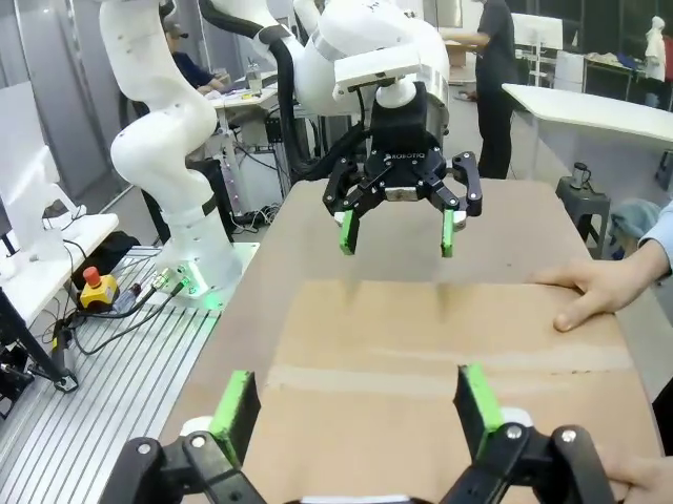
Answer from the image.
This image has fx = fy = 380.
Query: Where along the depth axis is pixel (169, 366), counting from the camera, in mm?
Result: 629 mm
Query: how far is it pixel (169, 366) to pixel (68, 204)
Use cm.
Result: 68.8 cm
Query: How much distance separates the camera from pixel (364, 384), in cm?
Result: 30.6 cm
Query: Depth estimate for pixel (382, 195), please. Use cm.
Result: 36.9 cm
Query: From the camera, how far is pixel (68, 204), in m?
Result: 0.932 m
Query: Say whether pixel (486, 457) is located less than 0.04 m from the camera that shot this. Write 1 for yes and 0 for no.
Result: 0
